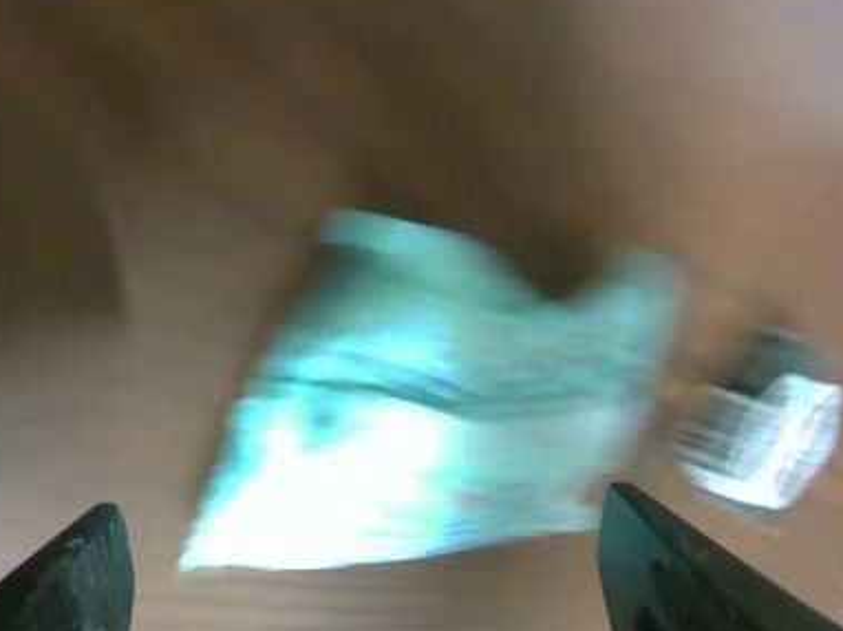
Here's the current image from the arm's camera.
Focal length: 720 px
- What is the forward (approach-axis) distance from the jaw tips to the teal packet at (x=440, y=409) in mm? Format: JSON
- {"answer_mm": 94}
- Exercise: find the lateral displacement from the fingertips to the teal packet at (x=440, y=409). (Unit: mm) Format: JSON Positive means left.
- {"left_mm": -24}
